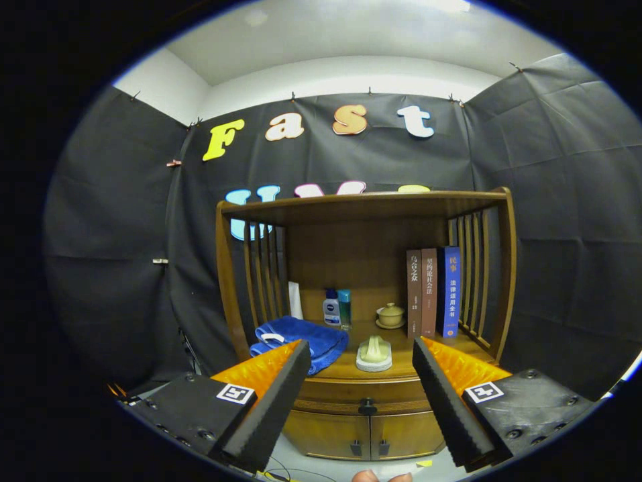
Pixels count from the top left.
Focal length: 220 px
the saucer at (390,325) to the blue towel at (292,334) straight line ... 28 centimeters
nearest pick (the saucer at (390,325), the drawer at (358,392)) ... the drawer
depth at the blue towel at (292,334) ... 46 centimeters
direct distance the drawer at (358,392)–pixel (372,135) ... 128 centimeters
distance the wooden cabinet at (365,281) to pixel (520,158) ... 97 centimeters
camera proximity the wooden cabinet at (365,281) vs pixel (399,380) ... pixel (399,380)
